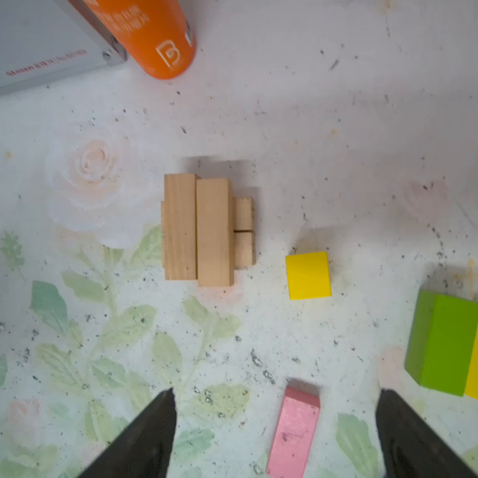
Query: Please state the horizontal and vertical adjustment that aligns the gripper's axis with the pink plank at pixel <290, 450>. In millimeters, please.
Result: 13 mm to the right, 132 mm down.
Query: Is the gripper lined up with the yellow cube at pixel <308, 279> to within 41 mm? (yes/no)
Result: Yes.
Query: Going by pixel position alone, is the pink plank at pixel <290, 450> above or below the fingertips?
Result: Below.
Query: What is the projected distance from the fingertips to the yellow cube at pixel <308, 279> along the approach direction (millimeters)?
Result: 99 mm.
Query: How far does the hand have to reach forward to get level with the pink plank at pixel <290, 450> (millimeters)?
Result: 58 mm.
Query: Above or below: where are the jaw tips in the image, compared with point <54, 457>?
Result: Above.
